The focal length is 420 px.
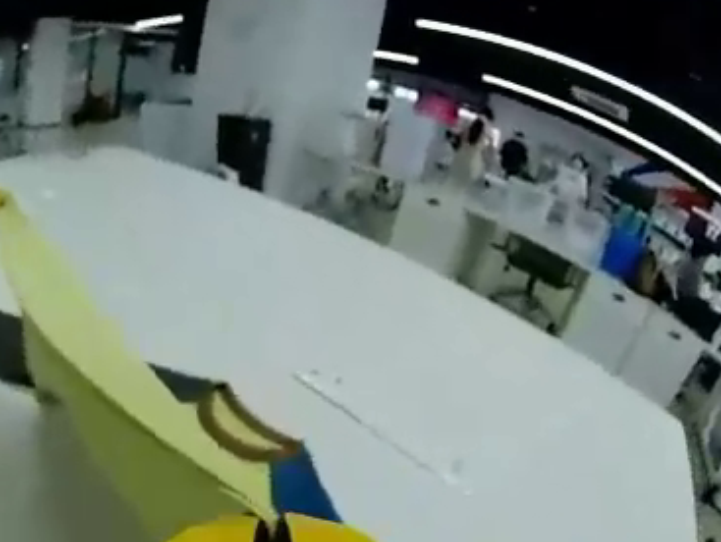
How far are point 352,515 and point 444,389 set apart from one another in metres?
0.291

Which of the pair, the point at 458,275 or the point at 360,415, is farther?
the point at 458,275

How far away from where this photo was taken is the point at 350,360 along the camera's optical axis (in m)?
0.620

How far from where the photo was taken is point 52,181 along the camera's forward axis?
107.5 centimetres

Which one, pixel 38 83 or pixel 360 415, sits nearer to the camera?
pixel 360 415

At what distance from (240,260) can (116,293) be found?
0.287 m

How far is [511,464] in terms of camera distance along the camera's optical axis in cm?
50.1

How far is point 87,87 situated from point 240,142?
416.2cm

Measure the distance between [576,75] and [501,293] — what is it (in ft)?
13.749

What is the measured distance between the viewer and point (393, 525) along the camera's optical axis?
1.207ft

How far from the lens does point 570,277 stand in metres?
2.917

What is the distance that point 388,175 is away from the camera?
2.550 m

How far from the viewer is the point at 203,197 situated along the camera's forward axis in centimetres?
118.4

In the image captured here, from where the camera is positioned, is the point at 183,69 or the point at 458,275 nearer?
the point at 458,275

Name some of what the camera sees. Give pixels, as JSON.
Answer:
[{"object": "yellow shirt", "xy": [114, 401]}]

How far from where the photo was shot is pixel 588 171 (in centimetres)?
553.0

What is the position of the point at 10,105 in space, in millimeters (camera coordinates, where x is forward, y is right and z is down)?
(3868, -4489, -2550)

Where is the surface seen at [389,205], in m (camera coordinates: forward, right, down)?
(3.358, 0.247, -0.533)
